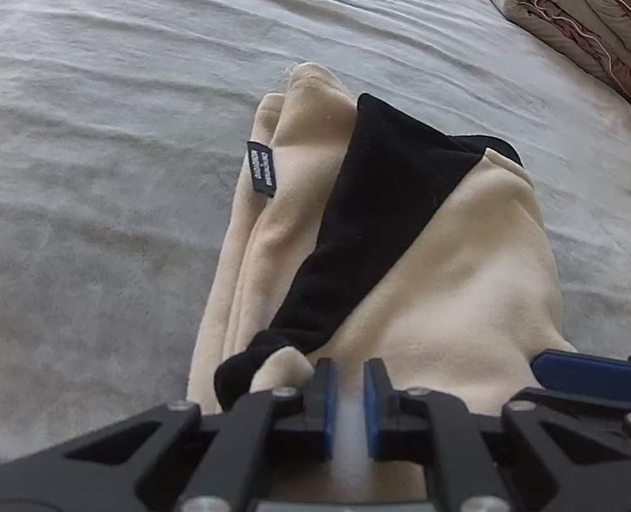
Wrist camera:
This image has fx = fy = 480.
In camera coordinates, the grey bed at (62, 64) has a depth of 9.3 inches.
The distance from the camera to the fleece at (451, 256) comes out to 7.8 inches.
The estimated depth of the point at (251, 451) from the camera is 3.0 inches.
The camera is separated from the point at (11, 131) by 7.7 inches.
